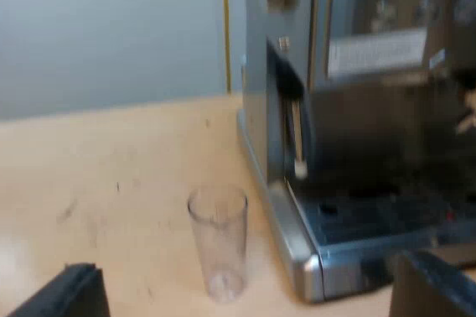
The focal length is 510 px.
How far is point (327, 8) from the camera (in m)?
0.322
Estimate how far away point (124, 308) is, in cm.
49.1
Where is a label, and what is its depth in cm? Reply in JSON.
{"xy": [363, 54], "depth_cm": 34.4}
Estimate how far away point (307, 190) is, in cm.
52.9
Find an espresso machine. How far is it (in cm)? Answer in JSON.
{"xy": [369, 133], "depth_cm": 53.1}
